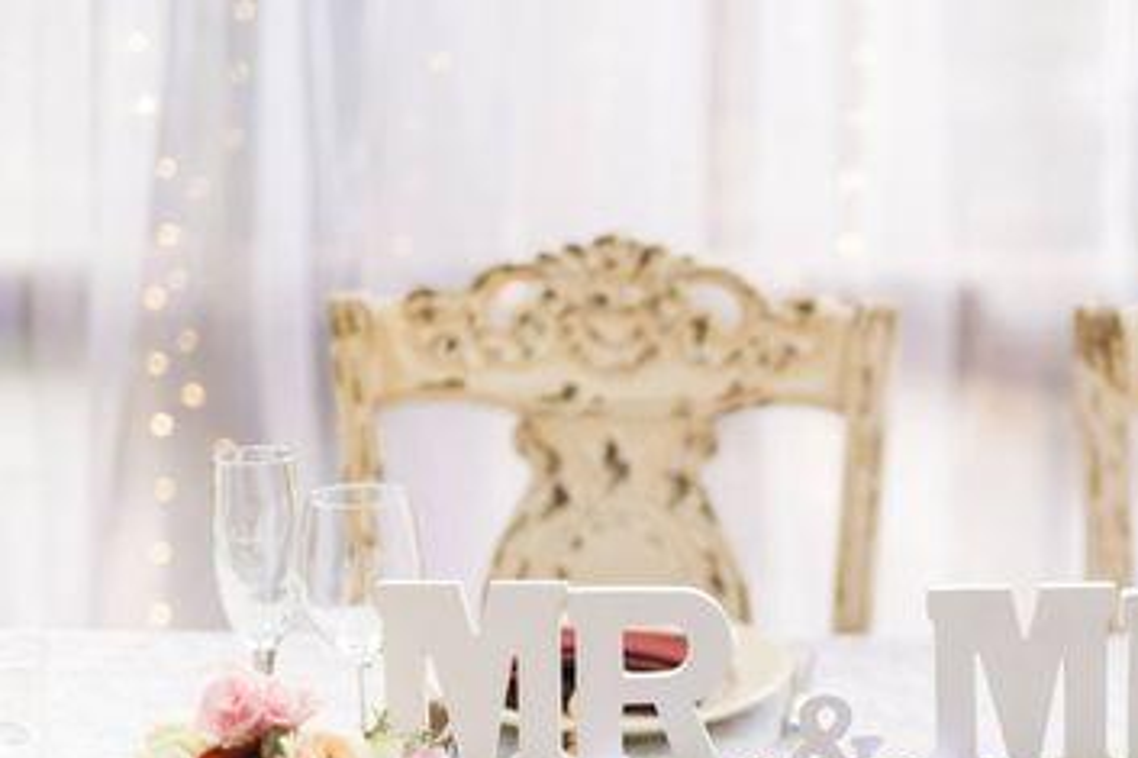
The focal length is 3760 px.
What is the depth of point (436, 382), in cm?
377.5
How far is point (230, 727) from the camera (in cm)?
252.7
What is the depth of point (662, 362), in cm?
379.8
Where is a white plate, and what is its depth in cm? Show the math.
Location: (739, 685)
Opposite edges: (507, 727), (791, 659)
Span in the image = sqrt((791 - 507)^2 + (727 - 659)^2) = 292 px
Real span ≈ 24.4 cm
Distance from the camera = focal length * real span / span in the image = 3760 * 24.4 / 292 = 314.2 cm
